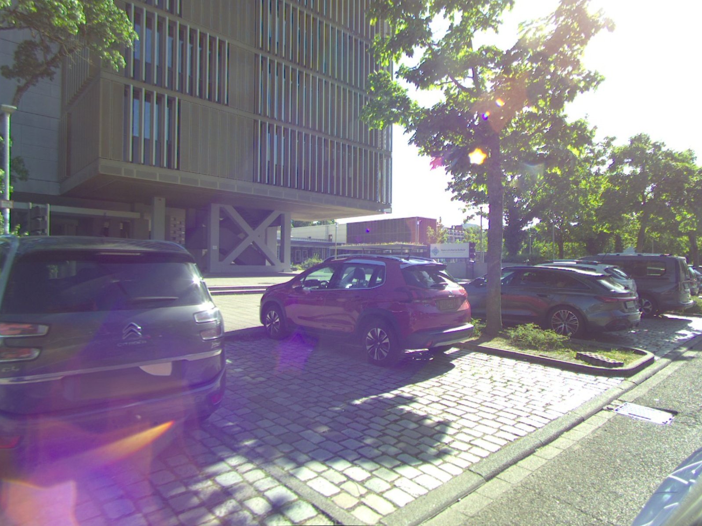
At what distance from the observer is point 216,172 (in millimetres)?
22632

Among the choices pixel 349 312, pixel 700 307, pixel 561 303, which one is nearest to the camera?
pixel 349 312

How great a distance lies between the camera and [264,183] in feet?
81.2

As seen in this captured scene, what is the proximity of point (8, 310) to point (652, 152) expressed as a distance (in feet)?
55.6

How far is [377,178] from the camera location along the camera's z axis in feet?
104

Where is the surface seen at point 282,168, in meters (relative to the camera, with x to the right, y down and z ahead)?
(-4.03, -5.38, 25.43)

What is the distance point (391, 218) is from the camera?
7246cm

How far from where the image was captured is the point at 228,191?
2445cm

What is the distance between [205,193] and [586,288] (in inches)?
841

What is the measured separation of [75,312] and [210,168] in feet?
69.6

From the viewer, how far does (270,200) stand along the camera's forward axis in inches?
1104

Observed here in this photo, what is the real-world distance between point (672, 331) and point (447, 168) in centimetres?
631

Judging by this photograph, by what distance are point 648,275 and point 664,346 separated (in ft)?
18.0

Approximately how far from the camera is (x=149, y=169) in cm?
2034

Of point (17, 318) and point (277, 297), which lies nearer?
point (17, 318)

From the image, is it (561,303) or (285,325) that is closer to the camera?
(285,325)

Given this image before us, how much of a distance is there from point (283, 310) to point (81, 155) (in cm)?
1894

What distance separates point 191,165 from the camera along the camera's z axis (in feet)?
71.2

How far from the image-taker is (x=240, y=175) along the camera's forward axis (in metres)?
23.7

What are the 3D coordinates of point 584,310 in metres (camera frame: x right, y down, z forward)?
(4.61, 0.91, 8.85)

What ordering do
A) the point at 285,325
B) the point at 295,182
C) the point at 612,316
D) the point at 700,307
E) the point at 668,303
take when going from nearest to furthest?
the point at 285,325
the point at 612,316
the point at 668,303
the point at 700,307
the point at 295,182

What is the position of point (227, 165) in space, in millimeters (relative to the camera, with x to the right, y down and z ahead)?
(-6679, -5029, 23128)
